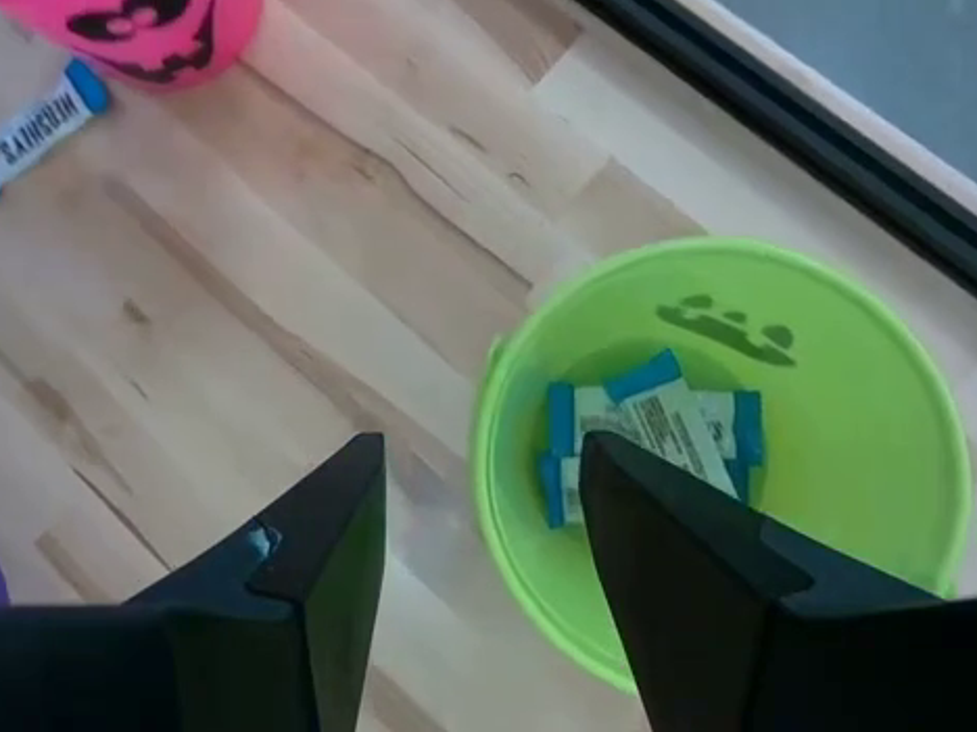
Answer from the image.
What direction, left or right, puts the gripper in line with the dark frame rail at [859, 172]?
right
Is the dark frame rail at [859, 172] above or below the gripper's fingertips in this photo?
above
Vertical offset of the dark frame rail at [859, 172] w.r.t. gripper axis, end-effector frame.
up: 2.5 cm
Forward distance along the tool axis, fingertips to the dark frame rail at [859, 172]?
about 22.2 cm
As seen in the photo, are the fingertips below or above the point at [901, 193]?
below
